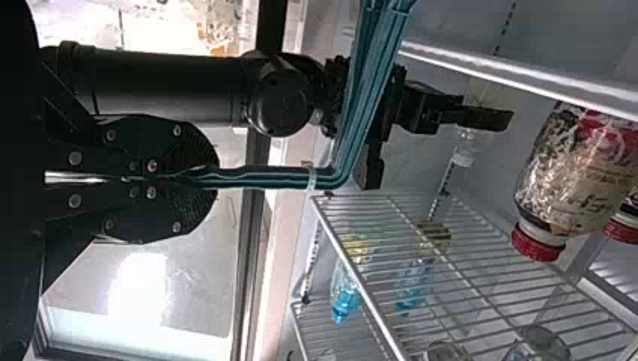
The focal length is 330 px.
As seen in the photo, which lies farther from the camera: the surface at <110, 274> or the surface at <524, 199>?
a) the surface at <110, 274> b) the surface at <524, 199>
a)
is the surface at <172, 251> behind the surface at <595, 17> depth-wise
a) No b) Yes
b)
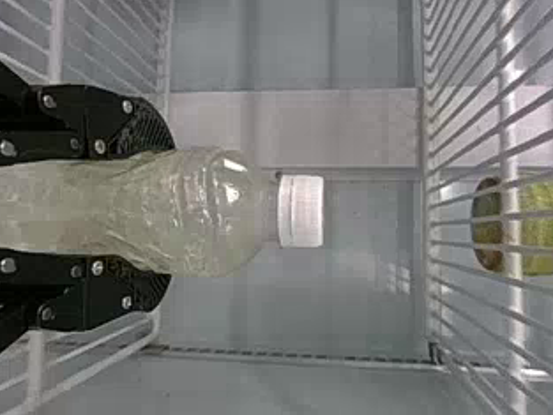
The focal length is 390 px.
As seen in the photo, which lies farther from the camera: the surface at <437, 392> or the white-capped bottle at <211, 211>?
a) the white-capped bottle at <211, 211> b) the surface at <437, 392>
b)
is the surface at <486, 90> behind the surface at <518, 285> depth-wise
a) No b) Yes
b)
